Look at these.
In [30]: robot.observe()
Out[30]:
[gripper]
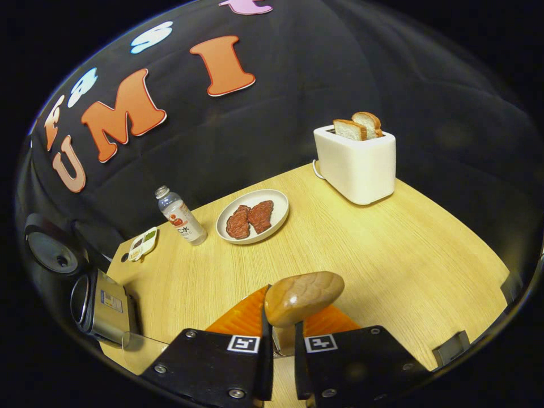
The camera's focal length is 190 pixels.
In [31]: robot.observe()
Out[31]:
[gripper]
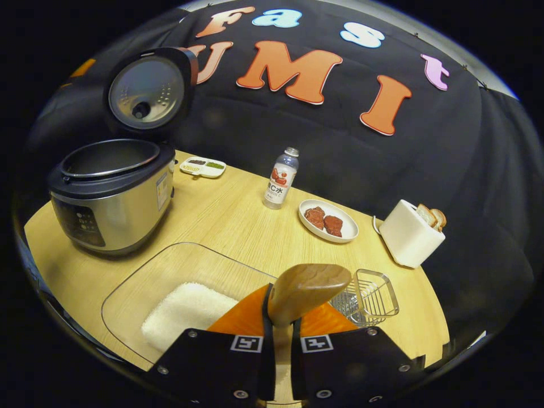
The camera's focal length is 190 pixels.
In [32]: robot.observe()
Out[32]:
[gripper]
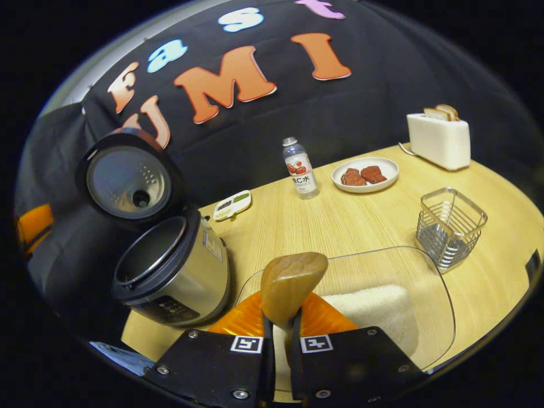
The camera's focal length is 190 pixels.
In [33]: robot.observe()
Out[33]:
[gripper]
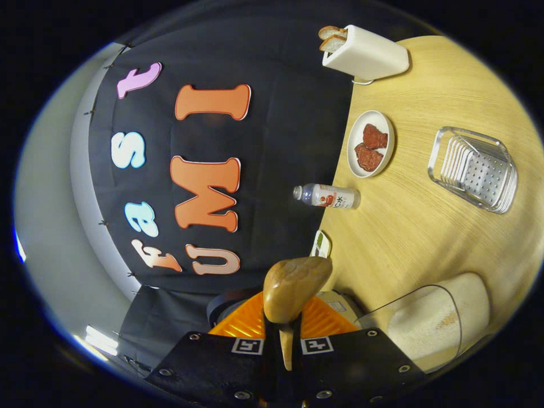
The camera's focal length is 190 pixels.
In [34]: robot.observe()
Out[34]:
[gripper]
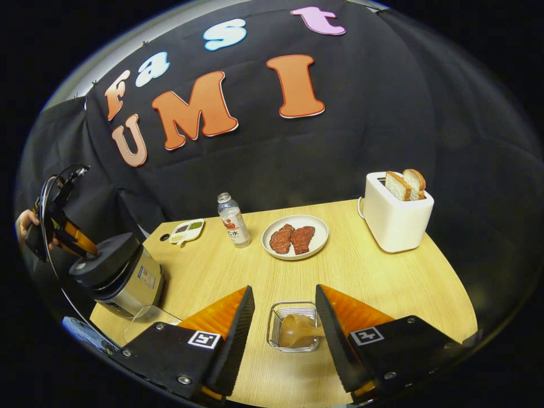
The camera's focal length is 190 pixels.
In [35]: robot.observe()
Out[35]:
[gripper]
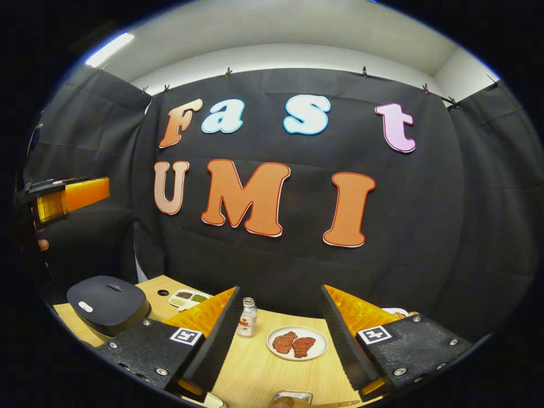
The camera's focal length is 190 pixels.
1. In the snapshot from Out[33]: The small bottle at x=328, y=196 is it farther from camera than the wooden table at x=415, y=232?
Yes.
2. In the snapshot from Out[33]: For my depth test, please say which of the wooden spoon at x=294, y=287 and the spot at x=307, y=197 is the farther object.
The spot at x=307, y=197.
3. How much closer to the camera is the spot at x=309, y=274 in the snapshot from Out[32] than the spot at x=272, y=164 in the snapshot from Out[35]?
597 millimeters.
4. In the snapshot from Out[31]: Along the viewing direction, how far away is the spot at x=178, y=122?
About 281 millimeters.
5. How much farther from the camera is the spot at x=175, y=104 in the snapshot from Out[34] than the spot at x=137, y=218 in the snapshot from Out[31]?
342 millimeters.
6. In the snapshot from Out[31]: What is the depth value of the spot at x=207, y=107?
About 643 millimeters.
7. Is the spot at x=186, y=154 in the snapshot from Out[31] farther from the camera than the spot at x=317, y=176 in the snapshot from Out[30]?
Yes.
